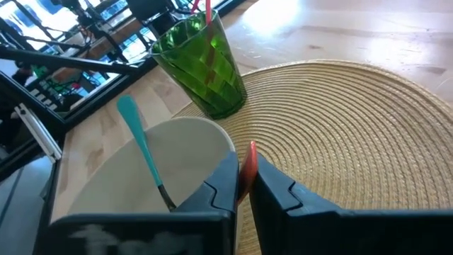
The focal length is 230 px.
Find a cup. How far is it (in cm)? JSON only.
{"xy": [191, 52], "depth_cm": 23.1}
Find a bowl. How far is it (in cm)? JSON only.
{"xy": [189, 142], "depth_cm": 23.2}
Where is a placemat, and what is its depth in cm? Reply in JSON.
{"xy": [347, 125], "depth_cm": 21.2}
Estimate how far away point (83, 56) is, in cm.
133.9
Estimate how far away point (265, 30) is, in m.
0.44
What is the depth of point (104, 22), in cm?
151.9
